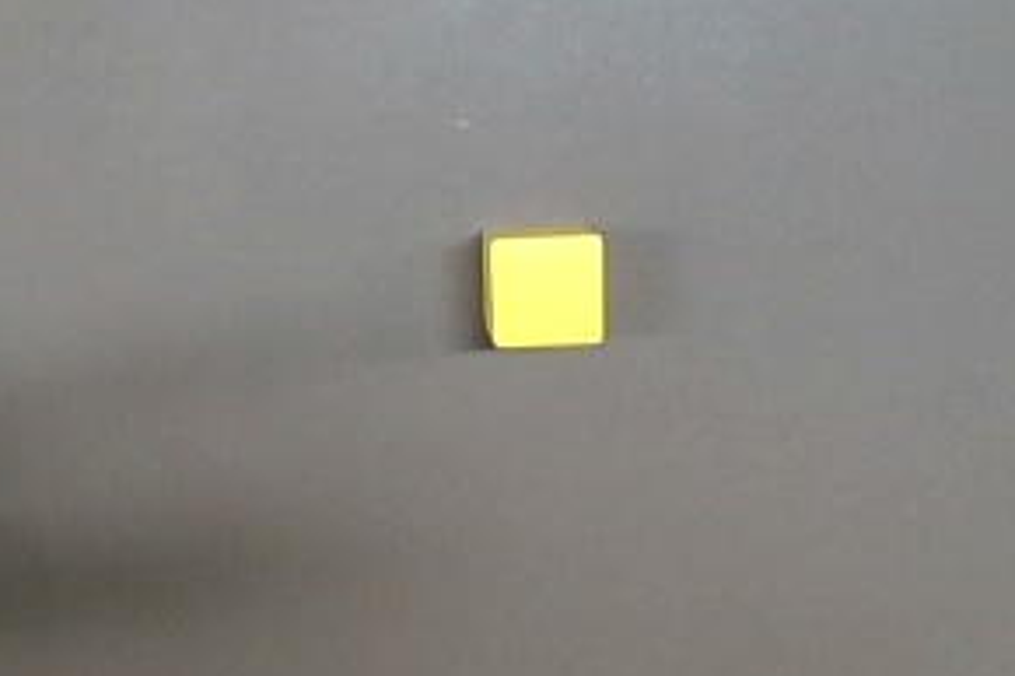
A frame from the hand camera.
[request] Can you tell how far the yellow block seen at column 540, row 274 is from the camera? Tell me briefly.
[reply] The depth is 60.9 cm.
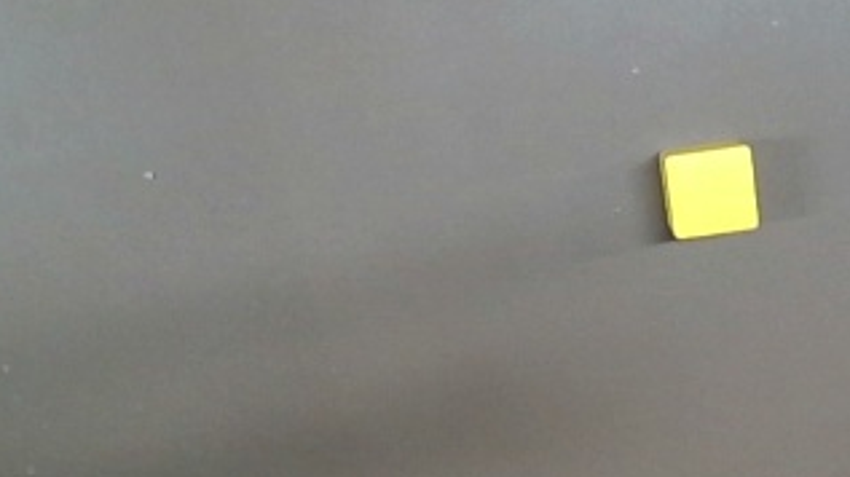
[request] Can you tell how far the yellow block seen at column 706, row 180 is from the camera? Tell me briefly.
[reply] The depth is 60.9 cm.
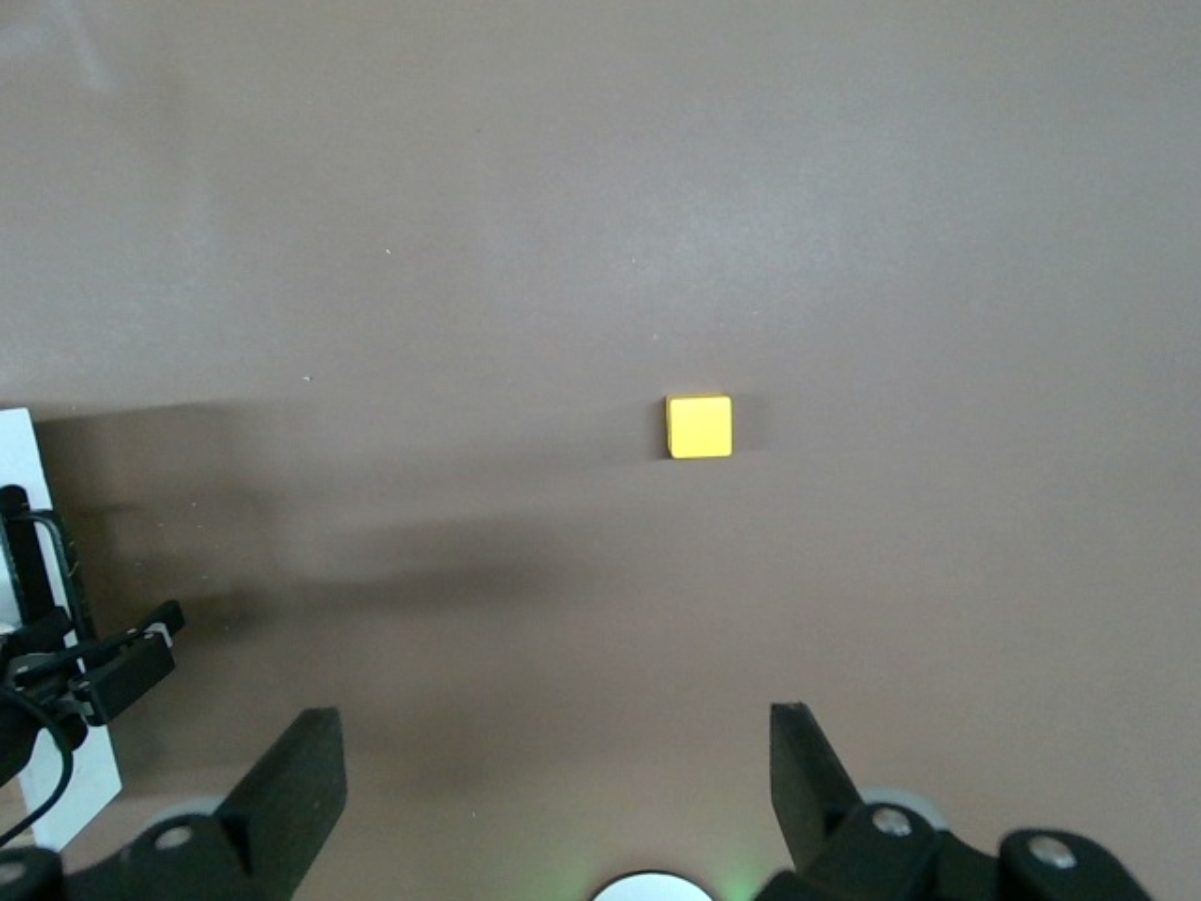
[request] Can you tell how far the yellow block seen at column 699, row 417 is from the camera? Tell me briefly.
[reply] The depth is 60.7 cm.
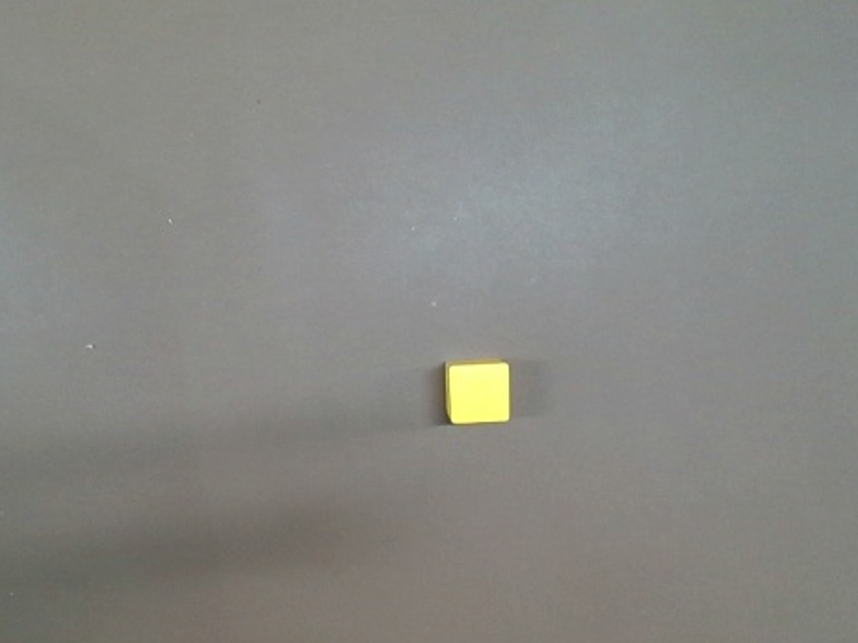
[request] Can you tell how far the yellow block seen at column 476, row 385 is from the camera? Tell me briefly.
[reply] The depth is 60.9 cm.
